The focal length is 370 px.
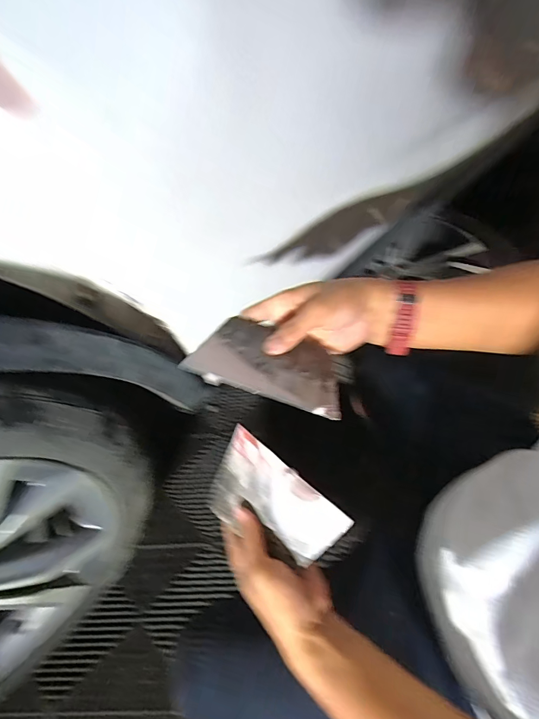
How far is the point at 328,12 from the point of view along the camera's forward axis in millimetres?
470

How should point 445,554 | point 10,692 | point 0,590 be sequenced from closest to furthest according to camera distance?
point 445,554
point 0,590
point 10,692

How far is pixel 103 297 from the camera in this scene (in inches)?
15.25

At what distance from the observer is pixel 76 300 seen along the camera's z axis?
14.52 inches

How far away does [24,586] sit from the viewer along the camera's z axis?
567 mm

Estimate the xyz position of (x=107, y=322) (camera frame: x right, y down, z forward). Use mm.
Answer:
(-182, -41, 411)

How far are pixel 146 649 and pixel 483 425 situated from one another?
0.767 metres

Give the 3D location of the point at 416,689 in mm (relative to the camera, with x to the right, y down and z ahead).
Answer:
(132, 298, 325)

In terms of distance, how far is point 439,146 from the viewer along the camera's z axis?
0.822 m

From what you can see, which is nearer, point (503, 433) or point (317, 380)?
point (317, 380)

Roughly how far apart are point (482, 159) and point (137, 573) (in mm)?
1385

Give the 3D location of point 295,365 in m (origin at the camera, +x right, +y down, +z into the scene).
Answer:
(0.025, 0.007, 0.362)

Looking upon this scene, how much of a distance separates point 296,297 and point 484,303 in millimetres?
187

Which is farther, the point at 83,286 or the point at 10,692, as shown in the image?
the point at 10,692

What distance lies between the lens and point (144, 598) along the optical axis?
2.545 ft

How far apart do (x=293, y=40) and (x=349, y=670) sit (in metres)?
0.770

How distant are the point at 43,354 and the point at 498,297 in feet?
1.410

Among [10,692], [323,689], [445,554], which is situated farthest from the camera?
[10,692]

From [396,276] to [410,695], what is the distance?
99.6 centimetres

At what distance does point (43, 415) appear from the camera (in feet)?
1.413

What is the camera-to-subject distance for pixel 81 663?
710 millimetres

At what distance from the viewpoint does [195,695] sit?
1.394 ft

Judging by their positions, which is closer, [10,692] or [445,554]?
[445,554]
